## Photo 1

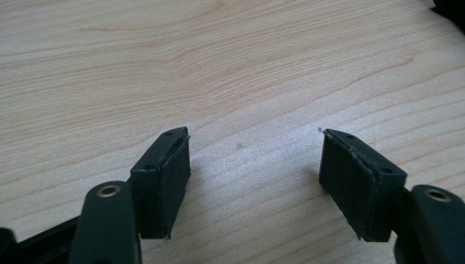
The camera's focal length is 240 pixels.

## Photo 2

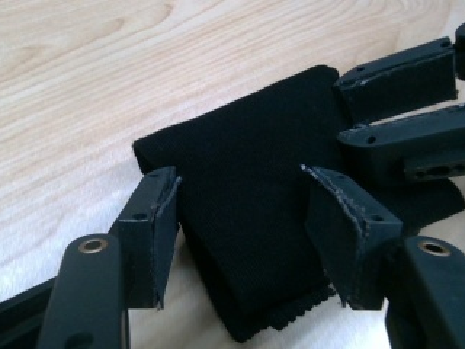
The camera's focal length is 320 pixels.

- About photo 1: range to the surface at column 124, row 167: 10.9 centimeters
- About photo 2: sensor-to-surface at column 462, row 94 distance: 19.9 centimeters
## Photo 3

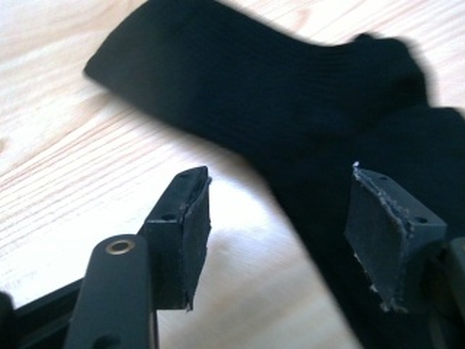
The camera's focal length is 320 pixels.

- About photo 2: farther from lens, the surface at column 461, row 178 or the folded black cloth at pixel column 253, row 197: the surface at column 461, row 178
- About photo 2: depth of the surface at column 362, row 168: 9.7 centimeters
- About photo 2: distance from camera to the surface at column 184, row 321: 10.1 centimeters
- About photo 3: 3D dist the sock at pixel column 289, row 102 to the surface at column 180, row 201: 8.0 centimeters
